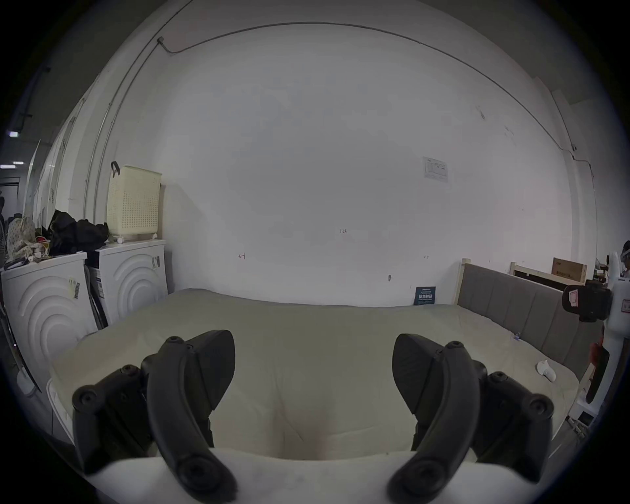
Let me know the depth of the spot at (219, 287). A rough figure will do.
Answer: 118 centimeters or so.
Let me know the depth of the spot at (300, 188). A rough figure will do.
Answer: 111 centimeters or so.
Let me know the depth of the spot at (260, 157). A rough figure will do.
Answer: 109 centimeters or so.
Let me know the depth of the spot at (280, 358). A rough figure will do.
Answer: 58 centimeters or so.
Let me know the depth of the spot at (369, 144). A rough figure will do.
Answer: 107 centimeters or so.
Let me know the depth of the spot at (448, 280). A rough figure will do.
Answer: 117 centimeters or so.
